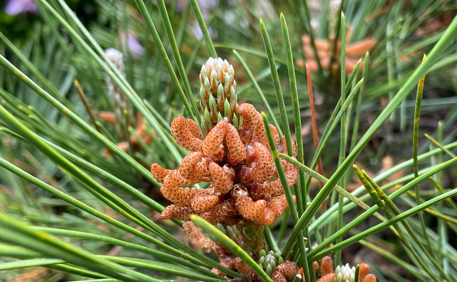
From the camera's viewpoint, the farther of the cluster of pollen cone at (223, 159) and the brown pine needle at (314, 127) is the brown pine needle.
